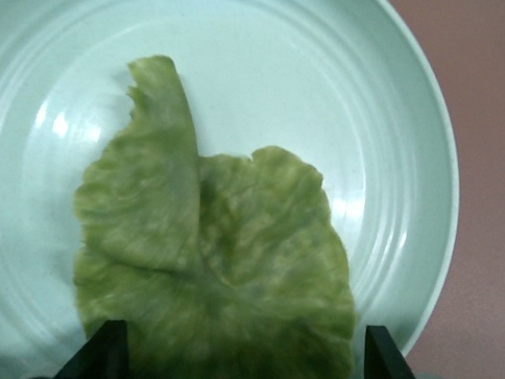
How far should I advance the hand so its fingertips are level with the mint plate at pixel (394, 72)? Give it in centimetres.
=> 4.3 centimeters along the approach axis.
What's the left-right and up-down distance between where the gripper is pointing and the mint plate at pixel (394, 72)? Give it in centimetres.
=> Needs 7.0 centimeters right and 11.7 centimeters up to point at the mint plate at pixel (394, 72).
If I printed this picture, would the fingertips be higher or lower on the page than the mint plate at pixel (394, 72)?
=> The fingertips are lower in the picture.
